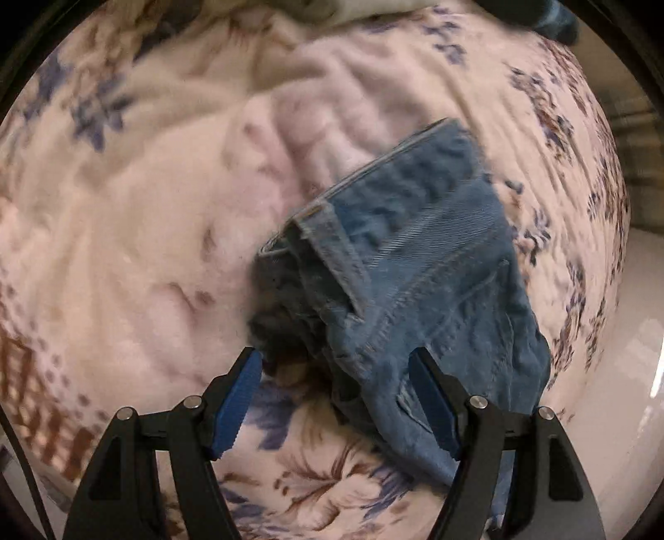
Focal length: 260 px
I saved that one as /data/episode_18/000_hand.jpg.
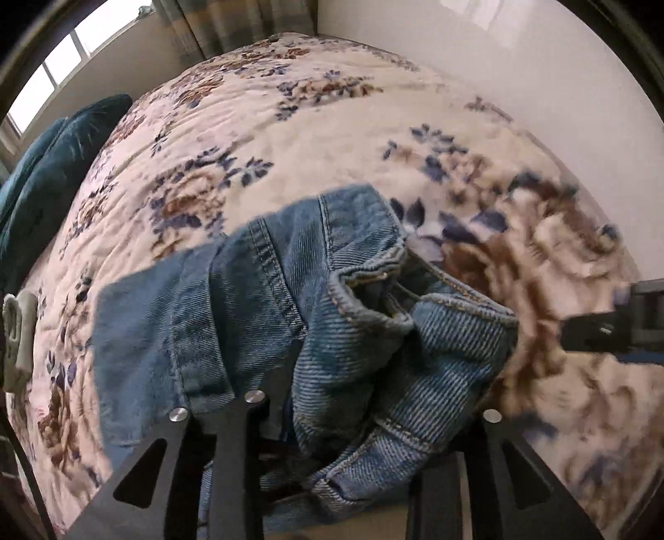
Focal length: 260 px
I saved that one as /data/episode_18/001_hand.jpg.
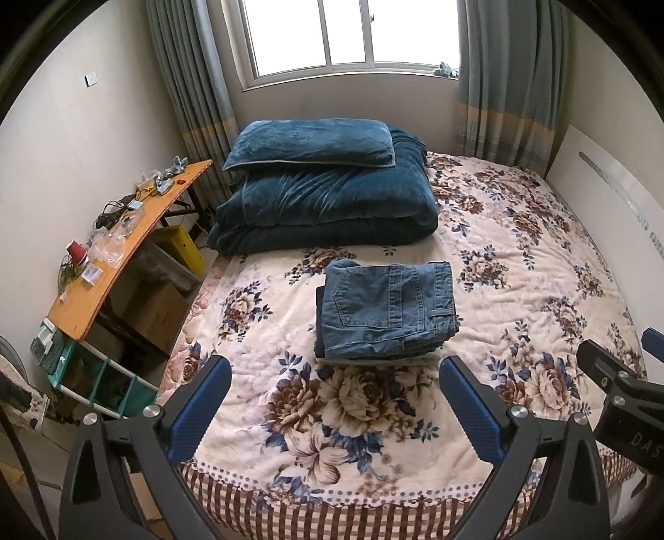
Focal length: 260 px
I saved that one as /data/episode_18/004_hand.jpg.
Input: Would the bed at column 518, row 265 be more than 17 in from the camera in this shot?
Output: yep
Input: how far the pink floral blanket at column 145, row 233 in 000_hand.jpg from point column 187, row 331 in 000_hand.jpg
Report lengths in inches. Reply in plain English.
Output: The distance is about 3 in.
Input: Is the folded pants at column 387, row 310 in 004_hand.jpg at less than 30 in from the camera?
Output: yep
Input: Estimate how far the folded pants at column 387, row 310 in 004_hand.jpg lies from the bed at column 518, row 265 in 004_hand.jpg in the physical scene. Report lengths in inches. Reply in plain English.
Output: 25 in or so.
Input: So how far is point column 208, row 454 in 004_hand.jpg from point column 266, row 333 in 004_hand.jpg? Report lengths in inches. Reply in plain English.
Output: I get 15 in.
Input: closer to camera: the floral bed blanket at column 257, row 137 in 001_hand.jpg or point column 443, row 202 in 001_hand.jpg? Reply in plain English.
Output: Going with point column 443, row 202 in 001_hand.jpg.
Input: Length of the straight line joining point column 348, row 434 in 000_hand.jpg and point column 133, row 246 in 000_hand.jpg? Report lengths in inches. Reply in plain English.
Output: Best guess: 9 in.
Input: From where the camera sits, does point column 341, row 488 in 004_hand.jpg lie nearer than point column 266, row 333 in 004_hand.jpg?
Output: yep
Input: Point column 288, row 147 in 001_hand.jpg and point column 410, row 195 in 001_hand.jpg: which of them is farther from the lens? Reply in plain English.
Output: Point column 288, row 147 in 001_hand.jpg.
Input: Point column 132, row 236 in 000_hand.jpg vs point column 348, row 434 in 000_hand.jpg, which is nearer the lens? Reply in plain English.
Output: It looks like point column 132, row 236 in 000_hand.jpg is nearer.
